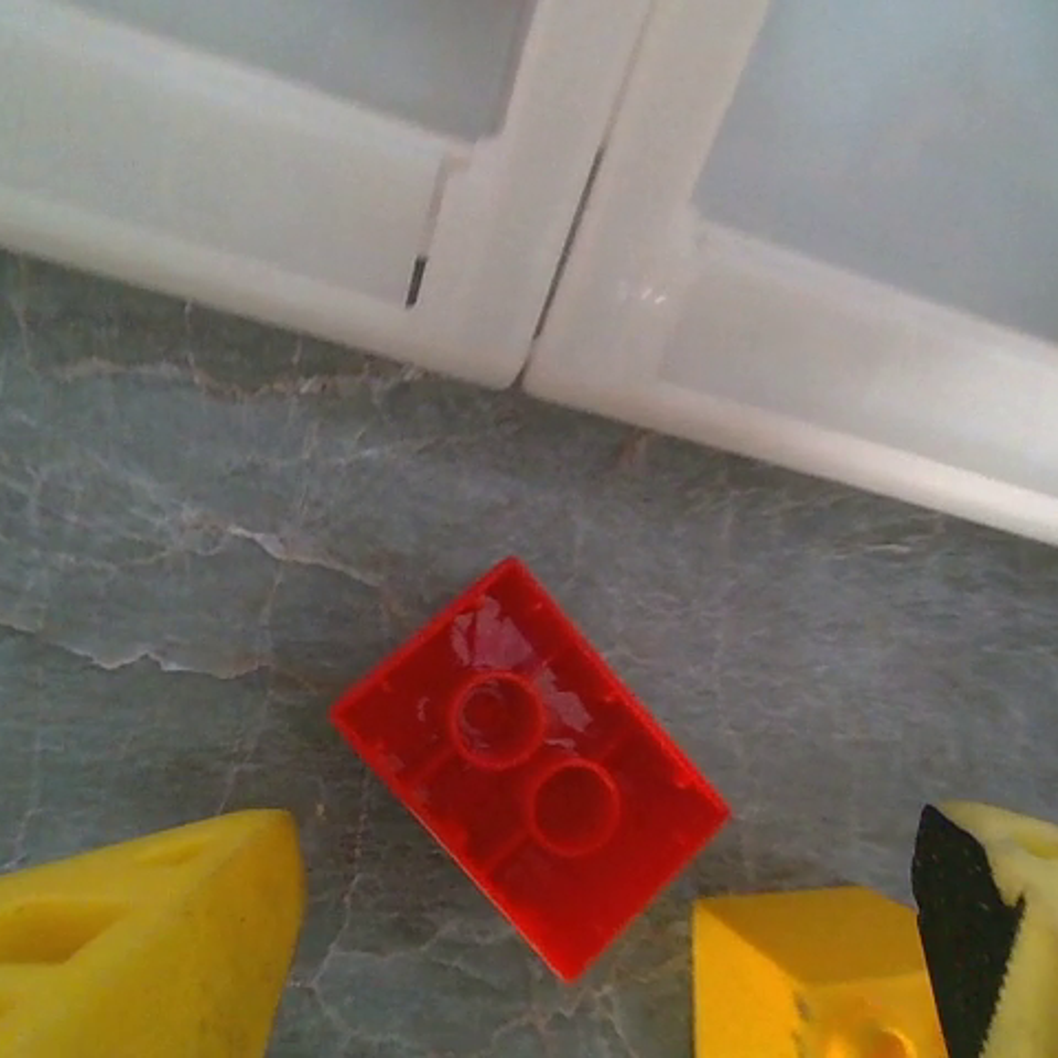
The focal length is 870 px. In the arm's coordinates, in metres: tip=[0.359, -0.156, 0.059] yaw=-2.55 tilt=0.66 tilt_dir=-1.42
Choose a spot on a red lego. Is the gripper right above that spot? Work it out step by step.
Red lego: pixel (499, 726)
Spot straight below the gripper: (545, 813)
Gap right in the picture ~ -0.005 m
Gap up in the picture ~ 0.012 m
Picture right, in the arm's axes = (cos(yaw), sin(yaw)) = (cos(-2.55), sin(-2.55)) = (-0.830, -0.558)
Picture up, in the arm's axes = (-sin(yaw), cos(yaw)) = (0.558, -0.830)
Move = gap right * picture right + gap up * picture up = -0.005 * (-0.830, -0.558) + 0.012 * (0.558, -0.830) = (0.011, -0.007) m
Goal = tip + move = (0.359, -0.156) + (0.011, -0.007) = (0.370, -0.163) m
Distance to move = sqrt(0.011**2 + (-0.007)**2) = 0.013 m
Lined up (within 0.02 m)? 0.013 < 0.02, so yes
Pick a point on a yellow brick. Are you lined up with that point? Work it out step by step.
Yellow brick: pixel (803, 975)
Spot straight below the gripper: (545, 813)
Gap right in the picture ~ 0.031 m
Gap up in the picture ~ -0.020 m
Picture right, in the arm's axes = (cos(yaw), sin(yaw)) = (cos(-2.55), sin(-2.55)) = (-0.830, -0.558)
Picture up, in the arm's axes = (-sin(yaw), cos(yaw)) = (0.558, -0.830)
Move = gap right * picture right + gap up * picture up = 0.031 * (-0.830, -0.558) + (-0.020) * (0.558, -0.830) = (-0.037, -0.001) m
Goal = tip + move = (0.359, -0.156) + (-0.037, -0.001) = (0.322, -0.157) m
Distance to move = sqrt((-0.037)**2 + (-0.001)**2) = 0.037 m
Lined up (within 0.02 m)? 0.037 >= 0.02, so no
